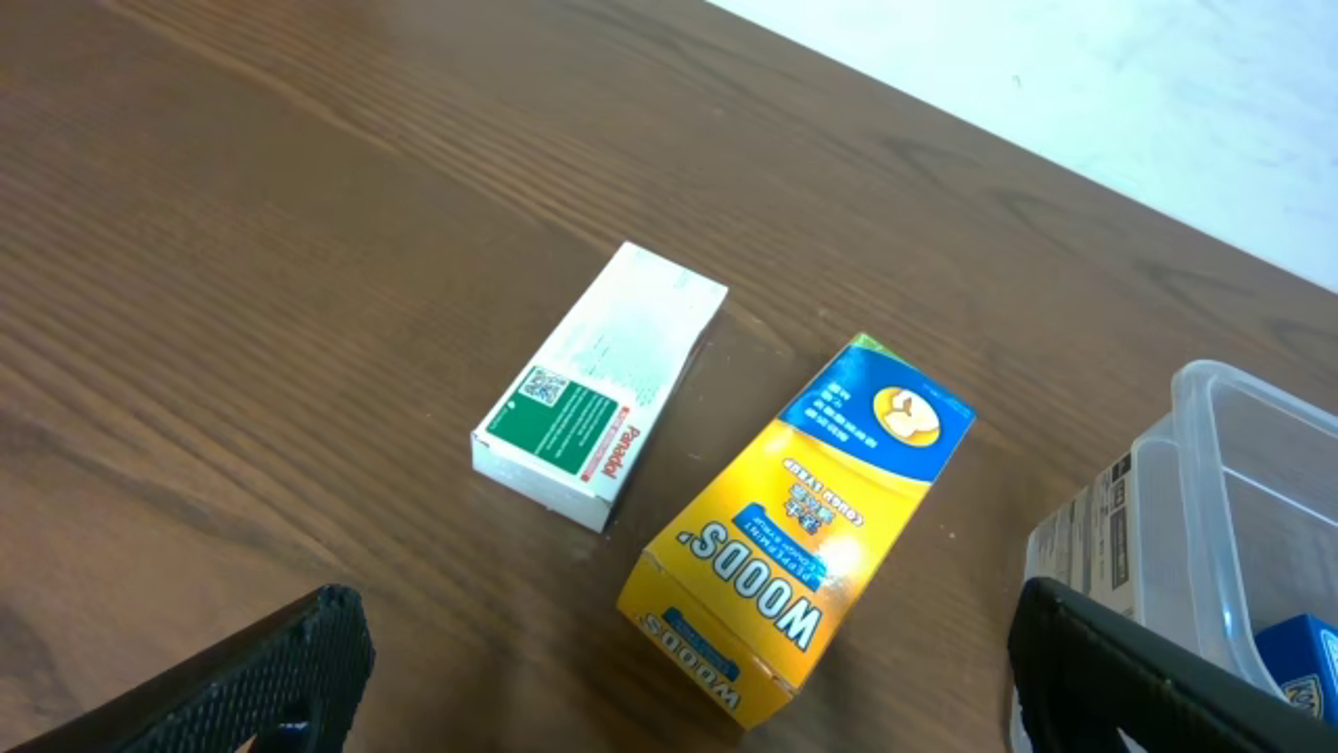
I'm wondering whether the white-and-green box at 603,385 is less wide than 8.1 cm. (yes/no)
yes

Distance of the white-and-green box at 603,385 relative to the yellow box at 805,521 (centimeters)?
approx. 8.6 cm

